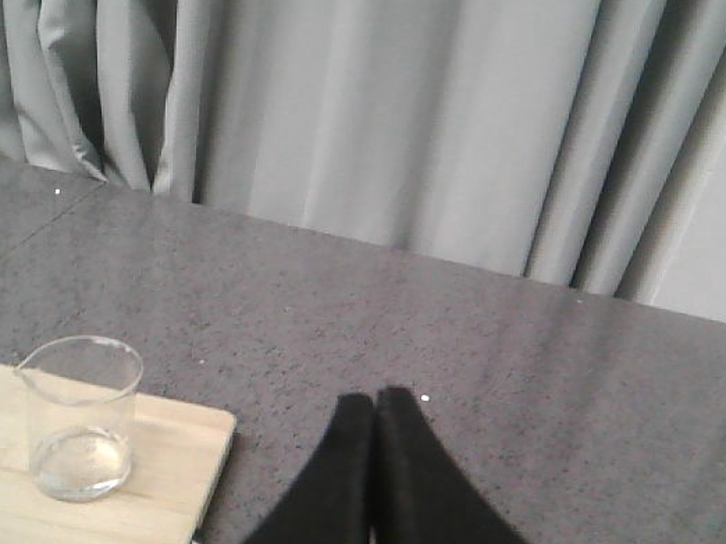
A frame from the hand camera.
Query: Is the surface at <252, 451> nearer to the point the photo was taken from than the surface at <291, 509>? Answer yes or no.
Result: No.
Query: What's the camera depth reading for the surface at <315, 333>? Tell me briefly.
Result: Approximately 51.8 centimetres.
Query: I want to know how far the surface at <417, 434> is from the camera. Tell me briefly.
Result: 9.6 centimetres or so.
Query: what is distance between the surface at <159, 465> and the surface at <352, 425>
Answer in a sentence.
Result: The distance is about 27.8 centimetres.
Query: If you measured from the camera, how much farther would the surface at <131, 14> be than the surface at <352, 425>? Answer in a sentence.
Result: The surface at <131, 14> is farther by 49.4 centimetres.
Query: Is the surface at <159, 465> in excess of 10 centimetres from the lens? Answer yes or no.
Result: Yes.
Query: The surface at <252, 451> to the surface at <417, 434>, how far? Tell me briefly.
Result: 31.7 centimetres or so.
